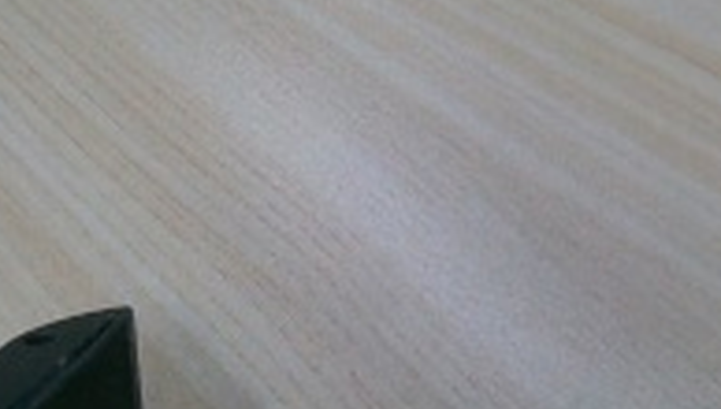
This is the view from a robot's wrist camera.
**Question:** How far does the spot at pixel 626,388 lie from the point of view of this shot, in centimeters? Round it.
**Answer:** 10 cm.

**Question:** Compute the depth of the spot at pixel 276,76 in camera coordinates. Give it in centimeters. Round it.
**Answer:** 13 cm.

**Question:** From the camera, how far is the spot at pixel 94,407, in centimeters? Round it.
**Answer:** 7 cm.

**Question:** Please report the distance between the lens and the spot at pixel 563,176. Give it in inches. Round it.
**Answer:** 5 in.

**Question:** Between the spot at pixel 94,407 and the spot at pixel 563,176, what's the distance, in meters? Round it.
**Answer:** 0.07 m.

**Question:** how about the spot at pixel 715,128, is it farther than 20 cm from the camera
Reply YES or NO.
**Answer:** NO.

